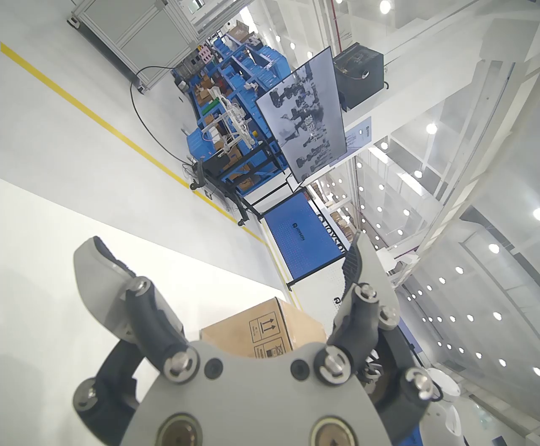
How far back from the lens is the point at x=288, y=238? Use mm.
3725 mm

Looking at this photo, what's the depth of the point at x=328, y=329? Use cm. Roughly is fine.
282 cm

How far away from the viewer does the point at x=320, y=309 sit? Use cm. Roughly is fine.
299 cm

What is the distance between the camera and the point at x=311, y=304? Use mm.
3079 mm

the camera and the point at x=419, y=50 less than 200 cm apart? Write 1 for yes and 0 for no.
0

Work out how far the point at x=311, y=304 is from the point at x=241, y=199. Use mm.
1990 mm

